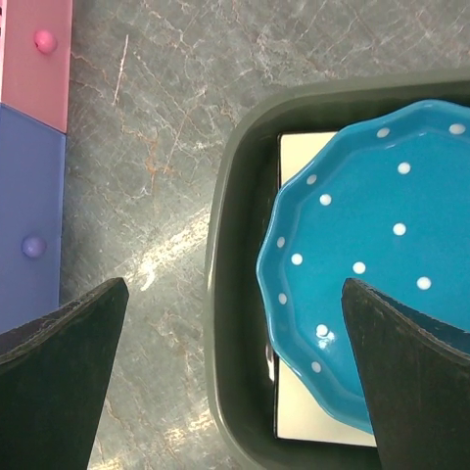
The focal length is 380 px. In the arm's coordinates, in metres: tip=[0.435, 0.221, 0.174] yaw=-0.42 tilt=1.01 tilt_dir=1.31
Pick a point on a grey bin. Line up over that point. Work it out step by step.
Grey bin: pixel (241, 391)
Going straight down, the gripper lands at: (274, 287)
Gap right in the picture ≈ -0.027 m
Gap up in the picture ≈ -0.072 m
Picture right, in the arm's axes = (cos(yaw), sin(yaw)) = (cos(-0.42), sin(-0.42)) = (0.913, -0.408)
Picture up, in the arm's axes = (-sin(yaw), cos(yaw)) = (0.408, 0.913)
Move = gap right × picture right + gap up × picture up = -0.027 × (0.913, -0.408) + (-0.072) × (0.408, 0.913) = (-0.054, -0.055) m
Target = tip + move = (0.435, 0.221) + (-0.054, -0.055) = (0.381, 0.166) m
Length of the move = √((-0.054)² + (-0.055)²) = 0.077 m
Lined up before the move (within 0.02 m)? 0.077 ≥ 0.02, so no
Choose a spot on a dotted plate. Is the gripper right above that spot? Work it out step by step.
Dotted plate: pixel (426, 201)
Going straight down, the gripper lands at: (274, 287)
Gap right in the picture ≈ 0.094 m
Gap up in the picture ≈ 0.051 m
Picture right, in the arm's axes = (cos(yaw), sin(yaw)) = (cos(-0.42), sin(-0.42)) = (0.913, -0.408)
Picture up, in the arm's axes = (-sin(yaw), cos(yaw)) = (0.408, 0.913)
Move = gap right × picture right + gap up × picture up = 0.094 × (0.913, -0.408) + 0.051 × (0.408, 0.913) = (0.107, 0.008) m
Target = tip + move = (0.435, 0.221) + (0.107, 0.008) = (0.542, 0.229) m
Length of the move = √(0.107² + 0.008²) = 0.107 m
Lined up (within 0.02 m)? 0.107 ≥ 0.02, so no
